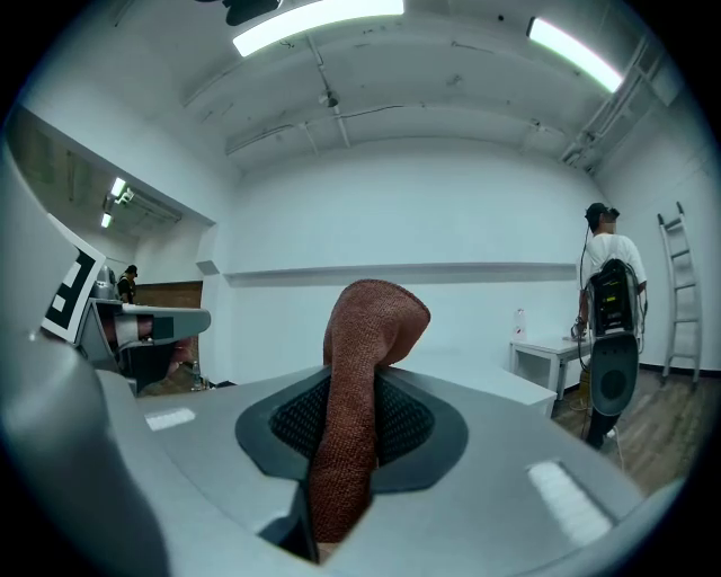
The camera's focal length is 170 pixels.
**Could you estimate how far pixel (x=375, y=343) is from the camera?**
Around 9.7 cm.

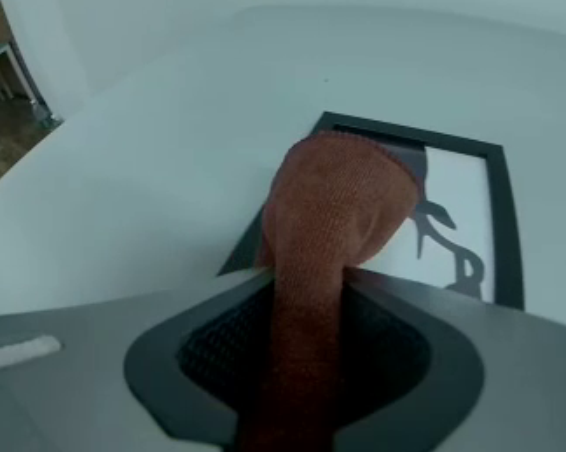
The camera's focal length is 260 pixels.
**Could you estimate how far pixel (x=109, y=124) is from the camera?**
Around 26.3 cm.

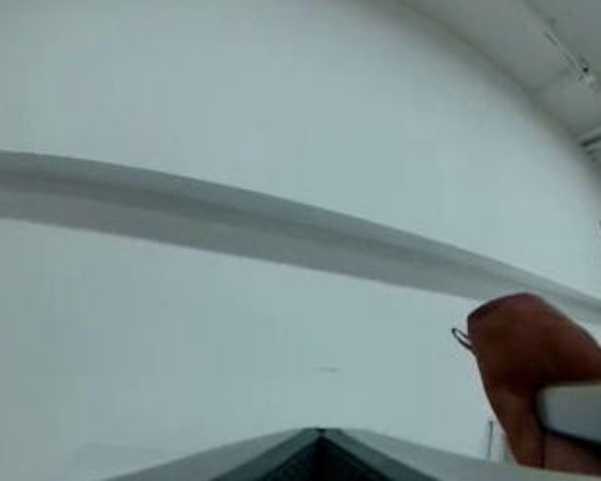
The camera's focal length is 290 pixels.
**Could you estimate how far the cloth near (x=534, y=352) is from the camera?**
Around 12.7 cm.

